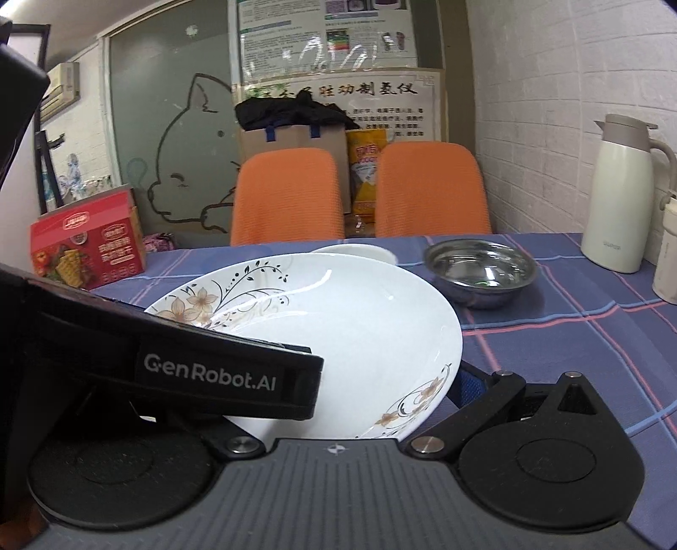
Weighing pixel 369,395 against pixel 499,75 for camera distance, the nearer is pixel 369,395.
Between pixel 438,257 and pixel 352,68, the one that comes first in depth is pixel 438,257.
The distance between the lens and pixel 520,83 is 76.8 cm.
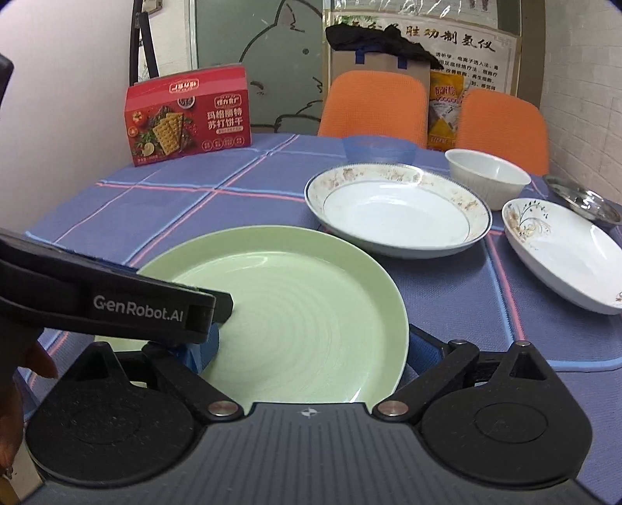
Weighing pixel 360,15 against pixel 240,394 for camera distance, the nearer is pixel 240,394.
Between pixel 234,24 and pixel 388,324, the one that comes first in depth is pixel 388,324.
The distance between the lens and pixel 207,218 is 28.3 cm.
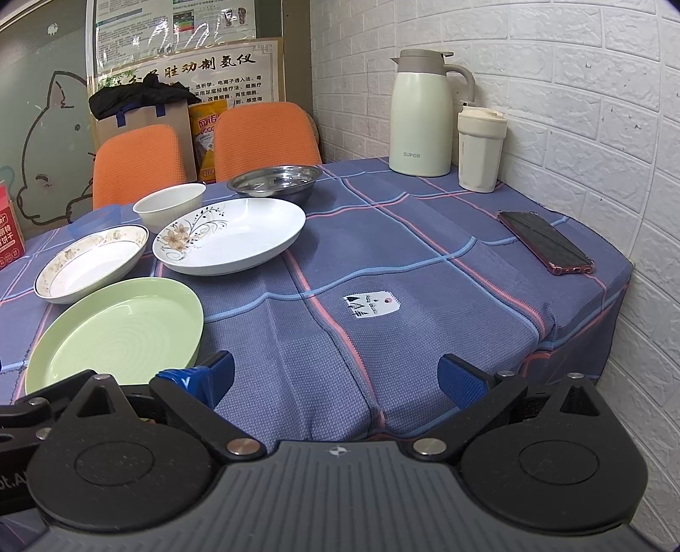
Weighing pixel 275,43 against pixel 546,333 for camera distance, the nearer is pixel 546,333.
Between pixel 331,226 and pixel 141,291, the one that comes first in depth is pixel 141,291.
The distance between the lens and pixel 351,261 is 32.6 cm.
